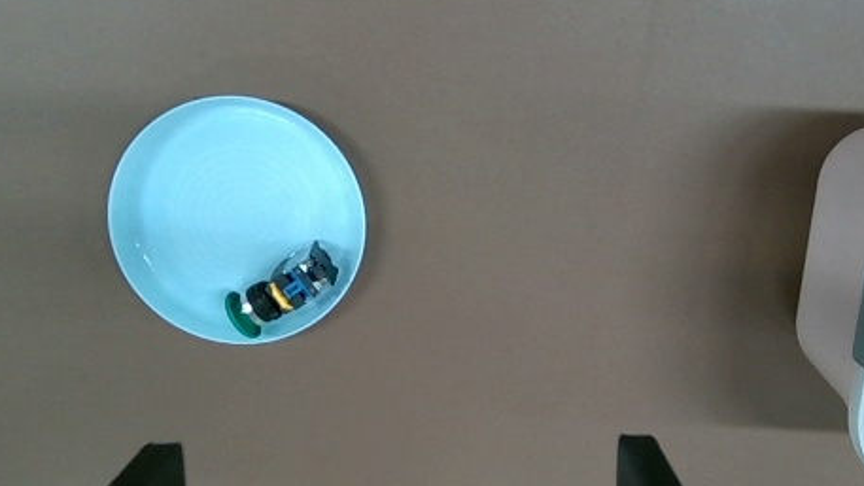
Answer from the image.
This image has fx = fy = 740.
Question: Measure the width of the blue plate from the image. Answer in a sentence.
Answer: From the image, the width of the blue plate is estimated at 18.6 cm.

